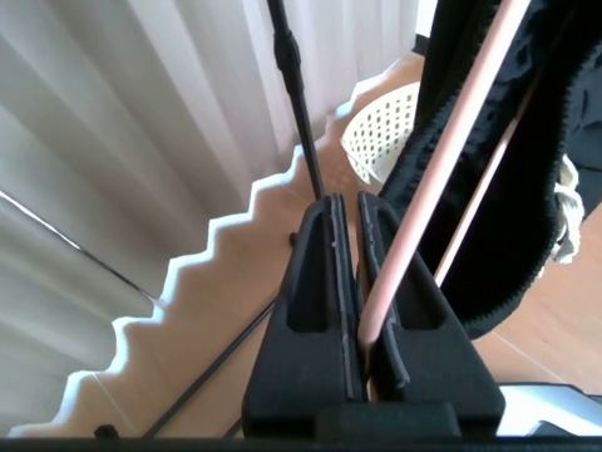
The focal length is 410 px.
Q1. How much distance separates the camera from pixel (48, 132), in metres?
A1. 0.822 metres

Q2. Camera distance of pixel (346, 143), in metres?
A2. 1.137 metres

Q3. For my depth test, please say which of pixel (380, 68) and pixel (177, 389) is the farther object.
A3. Pixel (380, 68)

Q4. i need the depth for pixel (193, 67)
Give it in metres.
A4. 0.984 metres

